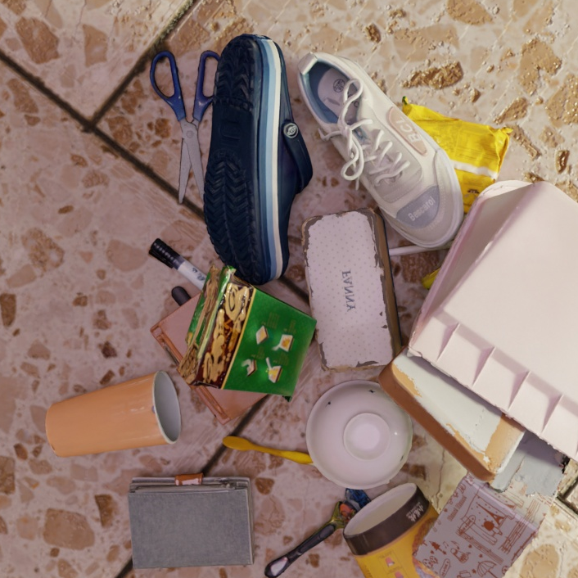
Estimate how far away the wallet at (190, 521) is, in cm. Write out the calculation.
Opposite edges: (129, 521), (252, 521)
Real size parallel to the image plane ≈ 13.2 cm
Size in pixels = 252 - 129 = 123 px
Focal length ≈ 750 px
Depth = focal length * real size / size in pixels = 750 * 13.2 / 123 = 80.5 cm
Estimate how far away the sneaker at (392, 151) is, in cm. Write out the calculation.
Opposite edges: (298, 64), (458, 228)
Real size parallel to the image plane ≈ 23.1 cm
Size in pixels = sqrt((458 - 298)^2 + (228 - 64)^2) = 229 px
Depth = focal length * real size / size in pixels = 750 * 23.1 / 229 = 75.7 cm
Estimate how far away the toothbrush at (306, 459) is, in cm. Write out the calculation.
Opposite edges: (223, 446), (388, 482)
Real size parallel to the image plane ≈ 18.6 cm
Size in pixels = sqrt((388 - 223)^2 + (482 - 446)^2) = 169 px
Depth = focal length * real size / size in pixels = 750 * 18.6 / 169 = 82.5 cm
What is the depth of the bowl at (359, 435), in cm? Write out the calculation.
Opposite edges: (359, 380), (359, 489)
Real size parallel to the image plane ≈ 11.5 cm
Size in pixels = 489 - 380 = 109 px
Depth = focal length * real size / size in pixels = 750 * 11.5 / 109 = 79.1 cm
